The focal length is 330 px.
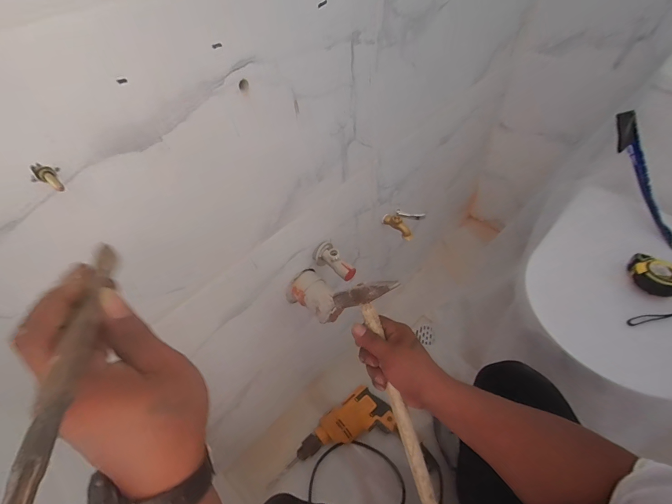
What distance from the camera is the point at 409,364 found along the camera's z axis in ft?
1.243

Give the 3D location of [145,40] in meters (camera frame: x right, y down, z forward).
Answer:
(-0.150, -0.167, 0.260)

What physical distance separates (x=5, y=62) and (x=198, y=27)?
0.137 meters

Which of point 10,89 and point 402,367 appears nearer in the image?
point 10,89

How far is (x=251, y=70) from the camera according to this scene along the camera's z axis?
33.5 centimetres

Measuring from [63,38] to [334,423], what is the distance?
0.855m

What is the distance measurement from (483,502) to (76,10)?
0.970 meters

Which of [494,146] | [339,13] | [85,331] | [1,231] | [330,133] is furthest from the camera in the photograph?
[494,146]

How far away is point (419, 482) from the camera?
1.396 ft

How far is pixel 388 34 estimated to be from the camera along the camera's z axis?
46.1cm

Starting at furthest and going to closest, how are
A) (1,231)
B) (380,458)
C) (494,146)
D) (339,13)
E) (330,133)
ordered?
(494,146)
(380,458)
(330,133)
(339,13)
(1,231)

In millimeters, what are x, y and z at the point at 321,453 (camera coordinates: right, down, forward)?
(-37, 505, 814)

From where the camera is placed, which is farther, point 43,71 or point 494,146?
point 494,146

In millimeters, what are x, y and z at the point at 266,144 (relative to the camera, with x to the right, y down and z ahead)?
(-83, -130, 395)

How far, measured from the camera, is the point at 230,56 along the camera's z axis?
0.313 meters

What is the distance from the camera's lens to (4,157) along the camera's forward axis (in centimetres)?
23.4

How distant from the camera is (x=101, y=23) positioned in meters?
0.236

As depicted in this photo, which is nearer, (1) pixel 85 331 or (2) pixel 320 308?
(1) pixel 85 331

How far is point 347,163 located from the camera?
535 mm

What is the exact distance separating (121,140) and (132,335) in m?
0.173

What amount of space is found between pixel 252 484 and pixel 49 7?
0.905m

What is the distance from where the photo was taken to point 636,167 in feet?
2.277

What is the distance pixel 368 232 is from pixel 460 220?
0.750 metres
